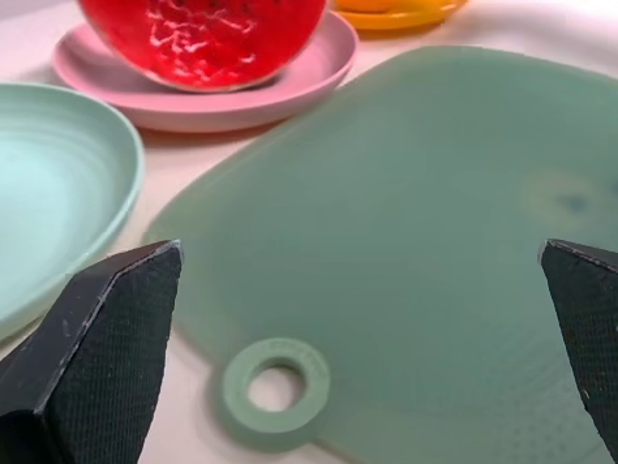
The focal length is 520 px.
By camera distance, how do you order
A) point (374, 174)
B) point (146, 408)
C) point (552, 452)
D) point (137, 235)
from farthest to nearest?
point (374, 174)
point (137, 235)
point (552, 452)
point (146, 408)

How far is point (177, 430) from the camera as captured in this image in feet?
0.531

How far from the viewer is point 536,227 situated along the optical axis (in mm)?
233

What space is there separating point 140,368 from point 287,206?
168mm

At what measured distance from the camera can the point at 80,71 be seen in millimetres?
326

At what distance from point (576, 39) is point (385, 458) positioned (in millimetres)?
396

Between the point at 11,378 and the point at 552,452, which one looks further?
the point at 552,452

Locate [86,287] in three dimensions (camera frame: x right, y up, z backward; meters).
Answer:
(-0.031, -0.008, -0.073)

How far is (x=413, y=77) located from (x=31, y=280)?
0.868ft

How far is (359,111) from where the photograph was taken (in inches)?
12.33

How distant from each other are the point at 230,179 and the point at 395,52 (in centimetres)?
20.0

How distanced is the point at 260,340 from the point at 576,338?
0.378 ft

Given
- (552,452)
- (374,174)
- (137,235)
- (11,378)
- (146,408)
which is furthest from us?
(374,174)

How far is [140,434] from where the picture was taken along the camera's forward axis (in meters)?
0.079

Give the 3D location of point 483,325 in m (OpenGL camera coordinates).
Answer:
(0.064, -0.034, -0.190)

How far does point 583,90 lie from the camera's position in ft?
1.106

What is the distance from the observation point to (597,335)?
8.2cm

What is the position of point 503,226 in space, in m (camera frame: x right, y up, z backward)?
(0.089, 0.003, -0.234)

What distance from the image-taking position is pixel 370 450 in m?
0.156

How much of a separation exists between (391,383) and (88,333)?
12.6 cm

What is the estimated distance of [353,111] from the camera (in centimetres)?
31.3

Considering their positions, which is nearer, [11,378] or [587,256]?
[11,378]
